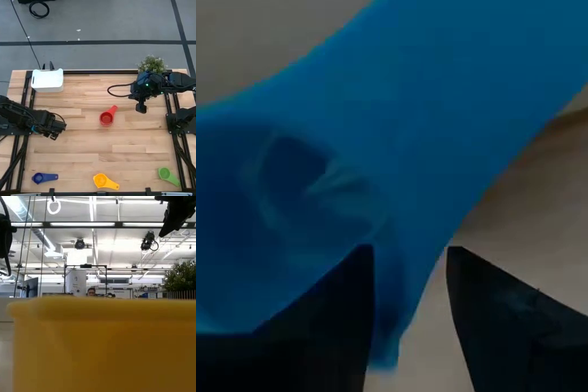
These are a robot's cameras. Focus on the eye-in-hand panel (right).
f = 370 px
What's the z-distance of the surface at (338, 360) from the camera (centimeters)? 5.8 cm.
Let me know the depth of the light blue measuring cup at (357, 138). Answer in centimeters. 9.0 cm.
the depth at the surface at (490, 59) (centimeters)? 9.1 cm.
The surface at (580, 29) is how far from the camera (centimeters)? 8.8 cm.
